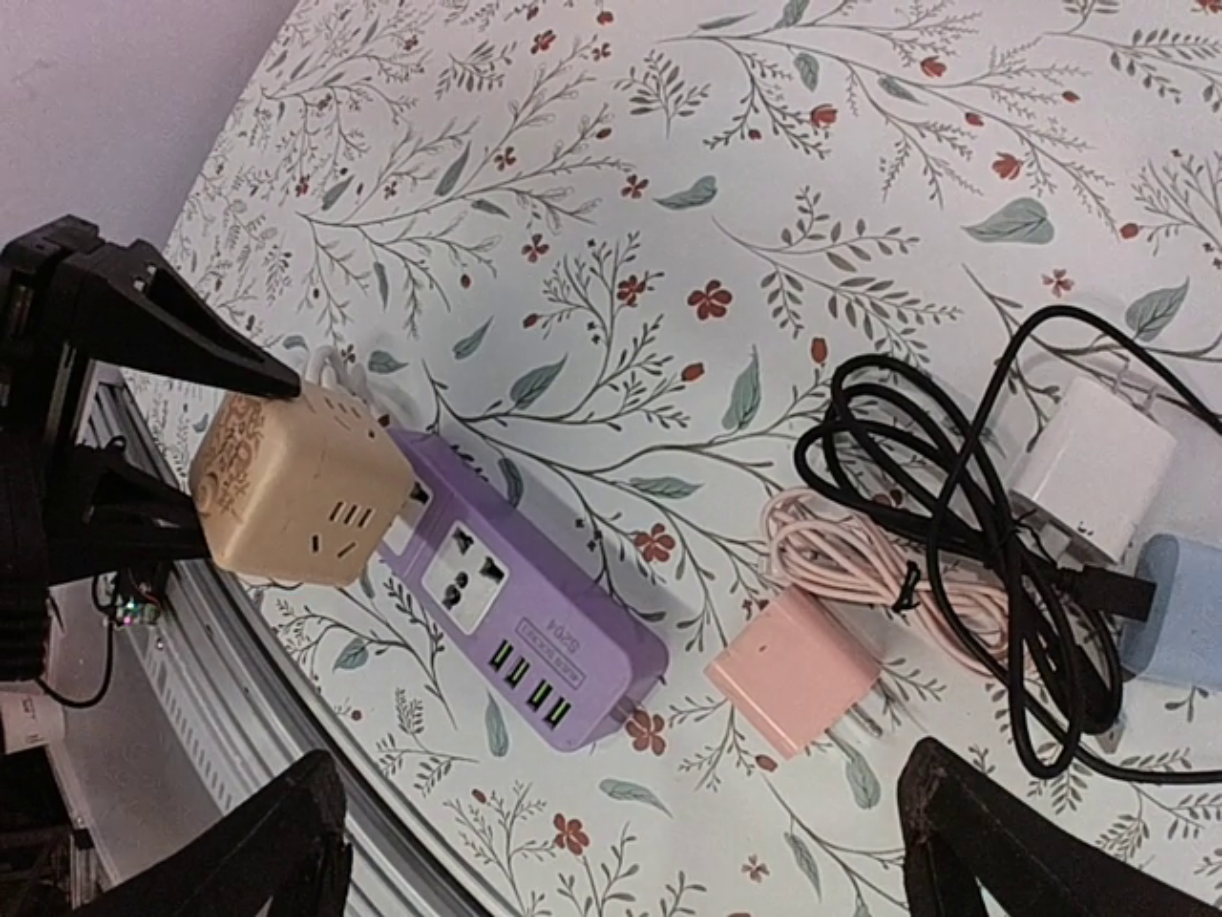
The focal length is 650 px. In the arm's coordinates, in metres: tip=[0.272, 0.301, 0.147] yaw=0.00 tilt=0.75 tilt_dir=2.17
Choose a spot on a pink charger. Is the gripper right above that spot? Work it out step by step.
Pink charger: at (795, 669)
Where the gripper would land: (786, 675)
Offset right in the image ≈ 0.003 m
Offset up in the image ≈ 0.001 m
Image right, in the arm's axes = (cos(yaw), sin(yaw)) = (cos(0.00), sin(0.00)) = (1.000, 0.000)
Image up, in the arm's axes = (-sin(yaw), cos(yaw)) = (0.000, 1.000)
Move = offset right * image right + offset up * image up = 0.003 * (1.000, 0.000) + 0.001 * (0.000, 1.000) = (0.003, 0.001) m
Goal = tip + move = (0.272, 0.301) + (0.003, 0.001) = (0.275, 0.302) m
Distance to move = sqrt(0.003^2 + 0.001^2) = 0.003 m
Lined up (within 0.02 m)? 0.003 < 0.02, so yes
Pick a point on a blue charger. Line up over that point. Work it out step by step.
Blue charger: at (1169, 640)
Where the gripper would land: (786, 675)
Offset right in the image ≈ 0.119 m
Offset up in the image ≈ 0.003 m
Image right, in the arm's axes = (cos(yaw), sin(yaw)) = (cos(0.00), sin(0.00)) = (1.000, 0.000)
Image up, in the arm's axes = (-sin(yaw), cos(yaw)) = (0.000, 1.000)
Move = offset right * image right + offset up * image up = 0.119 * (1.000, 0.000) + 0.003 * (0.000, 1.000) = (0.119, 0.003) m
Goal = tip + move = (0.272, 0.301) + (0.119, 0.003) = (0.391, 0.304) m
Distance to move = sqrt(0.119^2 + 0.003^2) = 0.119 m
Lined up to begin with (within 0.02 m)? 0.119 >= 0.02, so no
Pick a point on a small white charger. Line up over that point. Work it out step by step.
Small white charger: at (1093, 472)
Where the gripper would land: (786, 675)
Offset right in the image ≈ 0.098 m
Offset up in the image ≈ 0.054 m
Image right, in the arm's axes = (cos(yaw), sin(yaw)) = (cos(0.00), sin(0.00)) = (1.000, 0.000)
Image up, in the arm's axes = (-sin(yaw), cos(yaw)) = (0.000, 1.000)
Move = offset right * image right + offset up * image up = 0.098 * (1.000, 0.000) + 0.054 * (0.000, 1.000) = (0.098, 0.054) m
Goal = tip + move = (0.272, 0.301) + (0.098, 0.054) = (0.370, 0.355) m
Distance to move = sqrt(0.098^2 + 0.054^2) = 0.112 m
Lined up to begin with (within 0.02 m)? 0.112 >= 0.02, so no
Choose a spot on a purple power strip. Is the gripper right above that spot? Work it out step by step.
Purple power strip: at (562, 650)
Where the gripper would land: (786, 675)
Offset right in the image ≈ -0.078 m
Offset up in the image ≈ 0.006 m
Image right, in the arm's axes = (cos(yaw), sin(yaw)) = (cos(0.00), sin(0.00)) = (1.000, 0.000)
Image up, in the arm's axes = (-sin(yaw), cos(yaw)) = (0.000, 1.000)
Move = offset right * image right + offset up * image up = -0.078 * (1.000, 0.000) + 0.006 * (0.000, 1.000) = (-0.078, 0.006) m
Goal = tip + move = (0.272, 0.301) + (-0.078, 0.006) = (0.194, 0.307) m
Distance to move = sqrt((-0.078)^2 + 0.006^2) = 0.078 m
Lined up (within 0.02 m)? 0.078 >= 0.02, so no
